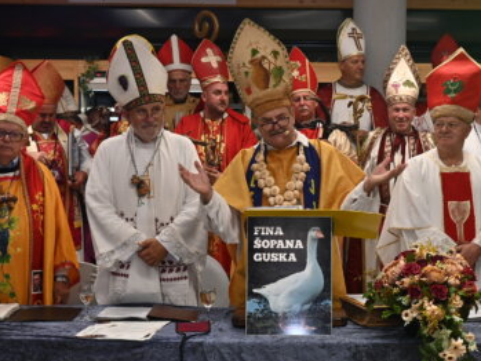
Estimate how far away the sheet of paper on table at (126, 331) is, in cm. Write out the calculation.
Edge pixels: (78, 331), (159, 331)
True span ≈ 33.1 cm
Span in the image = 159 - 78 = 81 px
Focal length ≈ 760 px
Distance from the camera = focal length * true span / span in the image = 760 * 33.1 / 81 = 310.6 cm
